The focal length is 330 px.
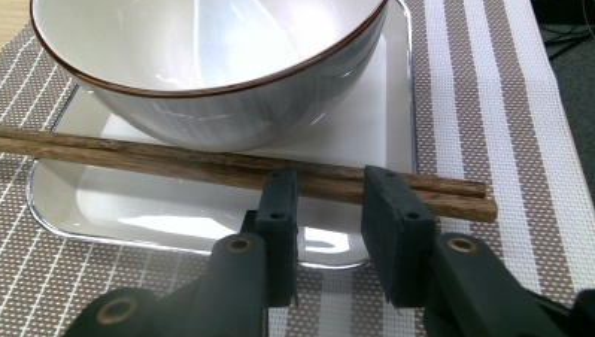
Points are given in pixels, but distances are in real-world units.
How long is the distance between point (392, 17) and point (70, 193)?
184 millimetres

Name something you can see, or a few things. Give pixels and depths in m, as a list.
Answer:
- chopsticks [136, 154]: 0.135 m
- bowl [211, 67]: 0.134 m

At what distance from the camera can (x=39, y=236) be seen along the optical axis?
0.452 feet

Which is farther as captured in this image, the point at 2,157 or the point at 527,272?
the point at 2,157

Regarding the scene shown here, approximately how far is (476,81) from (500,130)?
3.0cm

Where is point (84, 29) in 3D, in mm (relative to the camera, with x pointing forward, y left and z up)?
(114, 74, 49)

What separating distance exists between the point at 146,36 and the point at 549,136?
18.1cm

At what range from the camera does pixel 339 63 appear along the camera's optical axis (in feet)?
0.29

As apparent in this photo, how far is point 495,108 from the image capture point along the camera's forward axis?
0.15m

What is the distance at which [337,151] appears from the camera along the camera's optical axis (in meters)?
0.15

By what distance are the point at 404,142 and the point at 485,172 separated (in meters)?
0.04

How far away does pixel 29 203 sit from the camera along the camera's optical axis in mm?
123

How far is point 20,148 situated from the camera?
14.0 cm

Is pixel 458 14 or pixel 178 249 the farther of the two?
pixel 458 14

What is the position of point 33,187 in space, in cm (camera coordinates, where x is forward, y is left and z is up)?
(12.7, 10.3, -0.7)

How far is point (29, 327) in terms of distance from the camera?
0.12 meters

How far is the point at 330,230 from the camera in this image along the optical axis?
0.13m
